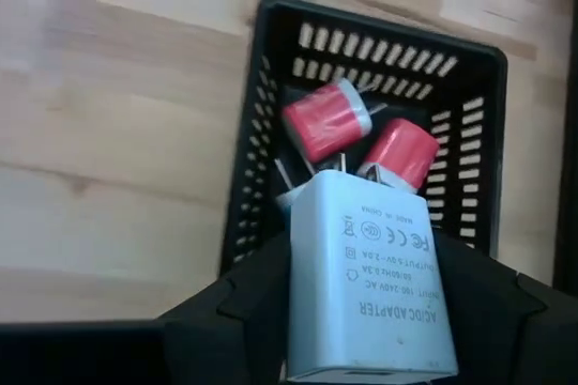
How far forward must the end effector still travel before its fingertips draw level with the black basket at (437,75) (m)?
0.09 metres.
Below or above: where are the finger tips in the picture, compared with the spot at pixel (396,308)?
Above.
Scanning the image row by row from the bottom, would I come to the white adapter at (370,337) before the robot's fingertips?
Yes.
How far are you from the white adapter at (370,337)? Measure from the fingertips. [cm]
4 centimetres.
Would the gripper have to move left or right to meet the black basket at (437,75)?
Right.
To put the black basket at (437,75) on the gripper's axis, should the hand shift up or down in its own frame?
Up.
